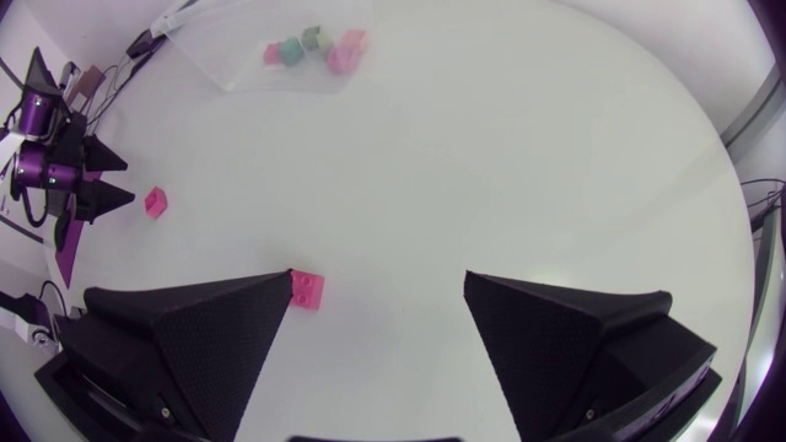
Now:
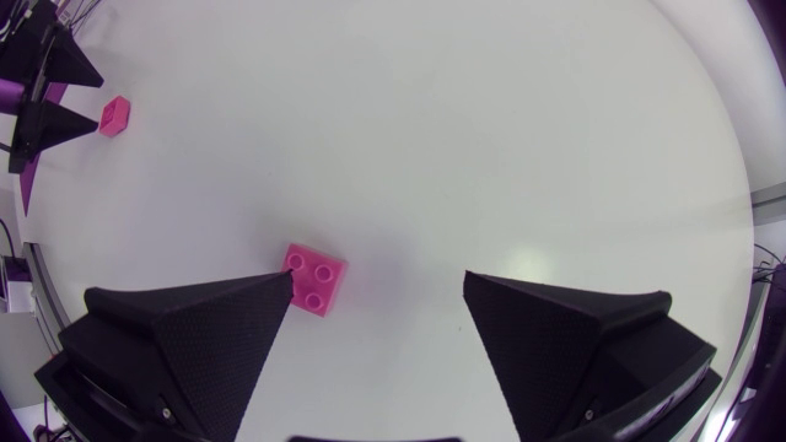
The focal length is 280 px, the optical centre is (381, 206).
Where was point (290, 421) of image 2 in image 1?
[299, 400]
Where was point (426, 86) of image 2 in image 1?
[359, 160]
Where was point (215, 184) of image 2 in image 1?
[239, 244]
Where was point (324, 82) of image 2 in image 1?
[298, 171]
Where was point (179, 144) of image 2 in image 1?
[212, 222]
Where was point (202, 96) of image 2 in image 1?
[222, 189]
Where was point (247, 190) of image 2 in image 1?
[260, 245]
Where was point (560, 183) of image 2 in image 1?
[463, 199]
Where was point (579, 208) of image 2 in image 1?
[482, 212]
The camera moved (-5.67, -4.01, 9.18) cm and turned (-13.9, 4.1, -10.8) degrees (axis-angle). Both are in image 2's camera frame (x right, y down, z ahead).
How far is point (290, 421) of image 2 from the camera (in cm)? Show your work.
In image 1: (299, 400)
Lens distortion: too large to triangulate
Depth ≈ 14.2 cm
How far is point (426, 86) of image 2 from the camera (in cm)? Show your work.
In image 1: (359, 160)
Lens distortion: too large to triangulate
Depth ≈ 17.4 cm
